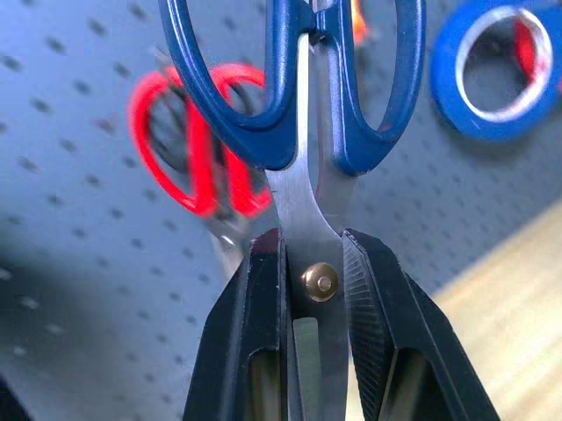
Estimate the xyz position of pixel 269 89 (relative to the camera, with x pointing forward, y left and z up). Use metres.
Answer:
(0.089, 0.003, 0.031)

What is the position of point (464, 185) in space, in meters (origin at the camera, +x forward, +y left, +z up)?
(0.336, -0.181, 0.025)

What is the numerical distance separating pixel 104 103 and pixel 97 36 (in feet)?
0.122

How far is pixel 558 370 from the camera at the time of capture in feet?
0.838

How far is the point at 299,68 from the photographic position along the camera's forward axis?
0.301 ft

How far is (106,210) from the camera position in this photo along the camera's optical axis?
226 millimetres

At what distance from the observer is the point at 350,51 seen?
9.4cm

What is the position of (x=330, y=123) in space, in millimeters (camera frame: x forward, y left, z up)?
(94, -14, 24)

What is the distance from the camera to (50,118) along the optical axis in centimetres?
20.2

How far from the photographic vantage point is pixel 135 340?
259 millimetres

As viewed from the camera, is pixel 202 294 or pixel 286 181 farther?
pixel 202 294

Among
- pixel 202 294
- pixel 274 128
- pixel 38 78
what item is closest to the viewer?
pixel 274 128

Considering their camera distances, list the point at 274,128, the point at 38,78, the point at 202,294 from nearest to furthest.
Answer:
1. the point at 274,128
2. the point at 38,78
3. the point at 202,294

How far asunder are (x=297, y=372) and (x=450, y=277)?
323mm

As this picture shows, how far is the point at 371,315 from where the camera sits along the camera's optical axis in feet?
0.229

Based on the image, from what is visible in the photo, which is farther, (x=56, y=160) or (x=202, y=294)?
(x=202, y=294)

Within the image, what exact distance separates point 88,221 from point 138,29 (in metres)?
0.124

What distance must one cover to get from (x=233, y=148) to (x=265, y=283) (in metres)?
0.034

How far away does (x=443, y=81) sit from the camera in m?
0.272

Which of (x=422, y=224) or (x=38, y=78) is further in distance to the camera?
(x=422, y=224)

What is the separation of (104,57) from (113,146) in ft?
0.172

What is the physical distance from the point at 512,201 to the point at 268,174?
0.375 meters

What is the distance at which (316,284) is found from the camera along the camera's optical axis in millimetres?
91
